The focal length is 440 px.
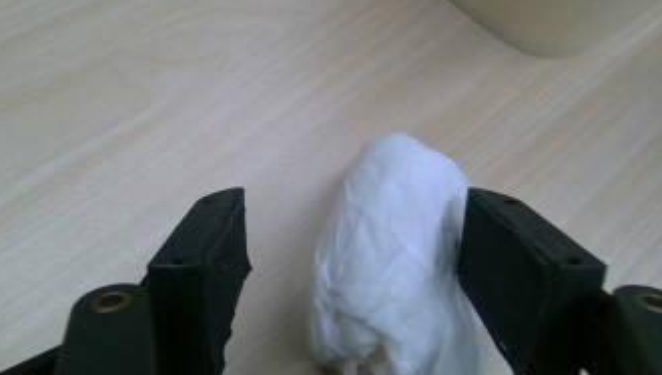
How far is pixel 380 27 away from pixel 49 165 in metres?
0.133

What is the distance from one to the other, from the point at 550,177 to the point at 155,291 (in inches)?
5.35

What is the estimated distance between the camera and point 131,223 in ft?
0.431

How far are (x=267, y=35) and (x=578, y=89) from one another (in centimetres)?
12.4

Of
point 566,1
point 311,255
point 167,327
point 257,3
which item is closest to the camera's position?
point 167,327

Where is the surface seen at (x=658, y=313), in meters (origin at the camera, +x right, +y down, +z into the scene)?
(0.047, 0.018, 0.063)

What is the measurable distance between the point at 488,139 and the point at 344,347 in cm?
10.2

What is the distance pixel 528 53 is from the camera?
0.179 metres

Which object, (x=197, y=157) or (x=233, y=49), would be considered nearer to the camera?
(x=197, y=157)

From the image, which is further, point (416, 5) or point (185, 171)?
point (416, 5)

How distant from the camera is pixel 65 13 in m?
0.170

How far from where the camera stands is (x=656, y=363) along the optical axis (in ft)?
0.178

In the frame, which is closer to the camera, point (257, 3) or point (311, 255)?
point (311, 255)

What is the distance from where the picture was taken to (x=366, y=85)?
16.5cm

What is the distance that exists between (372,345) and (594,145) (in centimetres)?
12.6

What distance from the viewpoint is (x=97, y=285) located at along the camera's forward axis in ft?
0.399

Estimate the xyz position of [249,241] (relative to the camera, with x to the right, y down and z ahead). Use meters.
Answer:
(-0.025, 0.017, 0.132)

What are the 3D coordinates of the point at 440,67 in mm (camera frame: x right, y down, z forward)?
(43, -47, 172)

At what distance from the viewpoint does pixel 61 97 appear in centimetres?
15.1

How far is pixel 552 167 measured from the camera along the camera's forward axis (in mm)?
155

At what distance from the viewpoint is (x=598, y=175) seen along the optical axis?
15.5cm

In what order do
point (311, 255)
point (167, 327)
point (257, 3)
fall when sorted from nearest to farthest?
point (167, 327)
point (311, 255)
point (257, 3)

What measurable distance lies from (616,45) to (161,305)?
0.205 meters
